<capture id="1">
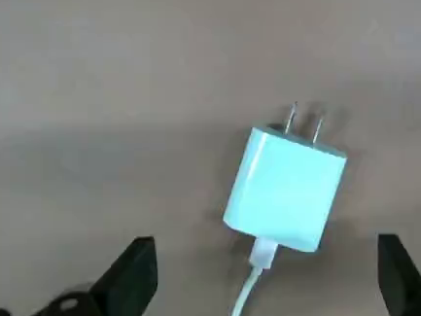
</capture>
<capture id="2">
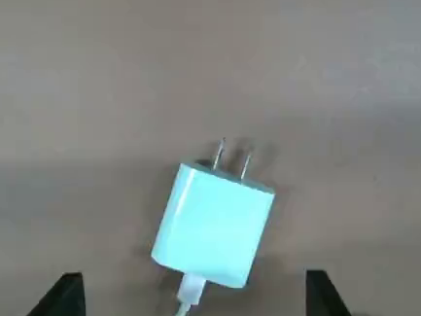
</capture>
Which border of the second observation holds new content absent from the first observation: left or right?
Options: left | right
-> right
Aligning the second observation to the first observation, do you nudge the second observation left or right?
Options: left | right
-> right
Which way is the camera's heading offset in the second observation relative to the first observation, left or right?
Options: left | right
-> right
